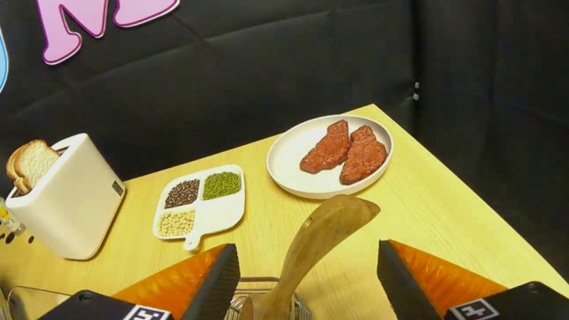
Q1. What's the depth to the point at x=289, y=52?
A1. I'd estimate 61.4 centimeters.

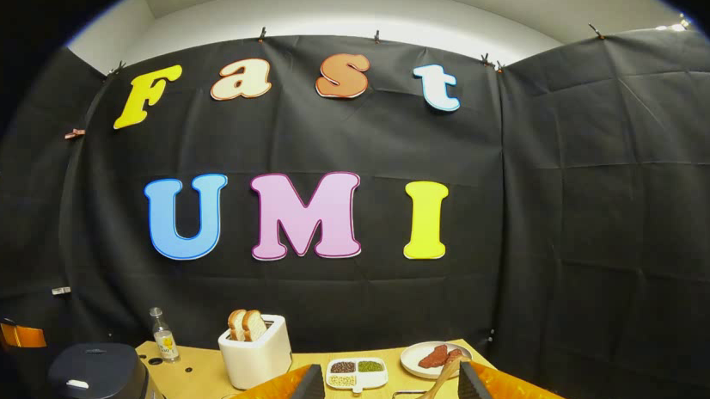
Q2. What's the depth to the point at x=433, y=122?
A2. I'd estimate 109.1 centimeters.

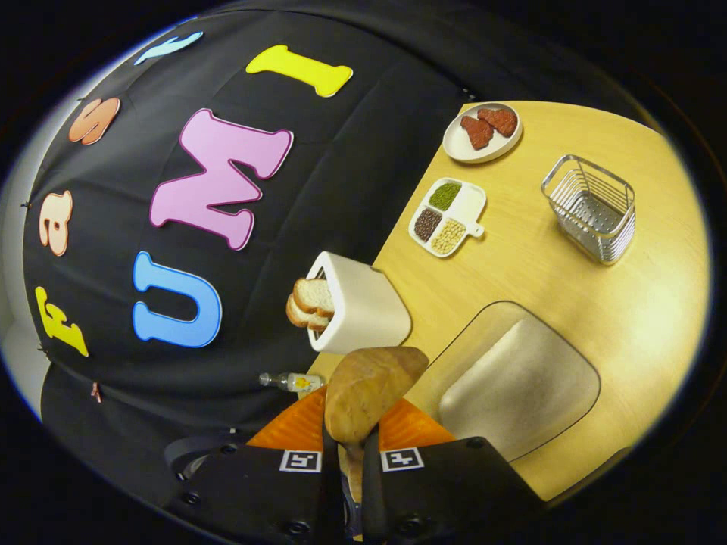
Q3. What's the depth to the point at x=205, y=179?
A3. I'd estimate 46.3 centimeters.

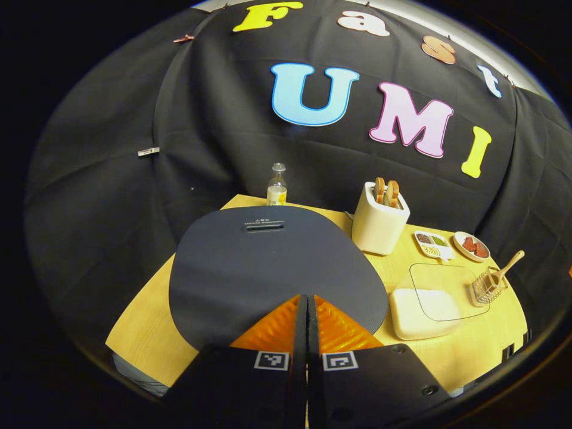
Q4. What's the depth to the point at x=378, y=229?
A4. I'd estimate 44.6 centimeters.

